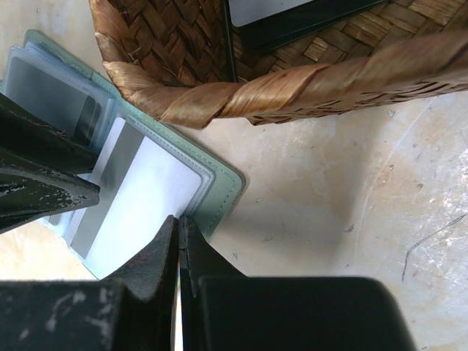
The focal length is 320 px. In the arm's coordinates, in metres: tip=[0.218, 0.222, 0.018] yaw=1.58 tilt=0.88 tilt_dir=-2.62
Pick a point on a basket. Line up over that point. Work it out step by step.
Basket: at (414, 49)
Where the gripper would land: (189, 217)
Gap right in the picture ~ 0.079 m
Gap up in the picture ~ 0.050 m
Picture right, in the arm's axes = (cos(yaw), sin(yaw)) = (cos(1.58), sin(1.58)) = (-0.009, 1.000)
Picture up, in the arm's axes = (-sin(yaw), cos(yaw)) = (-1.000, -0.009)
Move = gap right * picture right + gap up * picture up = 0.079 * (-0.009, 1.000) + 0.050 * (-1.000, -0.009) = (-0.051, 0.079) m
Target = tip + move = (0.218, 0.222) + (-0.051, 0.079) = (0.167, 0.301) m
Distance to move = sqrt((-0.051)**2 + 0.079**2) = 0.094 m
Lined up before the move (within 0.02 m)? 0.094 >= 0.02, so no
